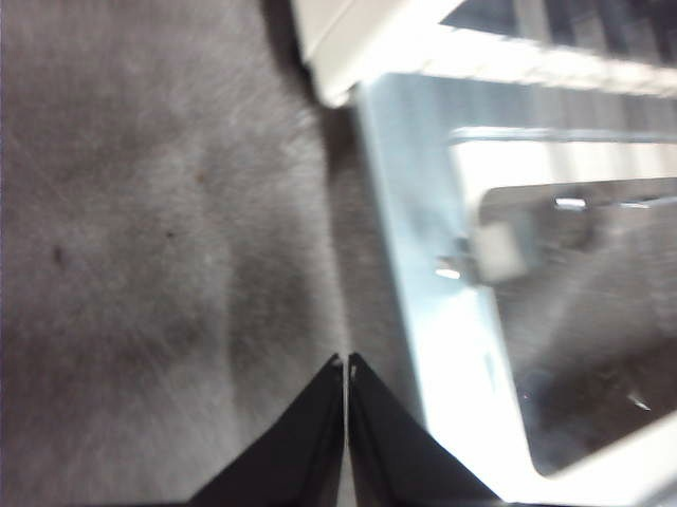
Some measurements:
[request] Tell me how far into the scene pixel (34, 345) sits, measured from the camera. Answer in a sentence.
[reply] The camera is 0.122 m from pixel (34, 345).
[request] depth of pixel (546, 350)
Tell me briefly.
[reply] Approximately 0.205 m.
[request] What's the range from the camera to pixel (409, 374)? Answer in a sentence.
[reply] It's about 0.129 m away.
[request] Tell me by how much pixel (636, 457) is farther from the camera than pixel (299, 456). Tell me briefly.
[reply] Just about 0.085 m.
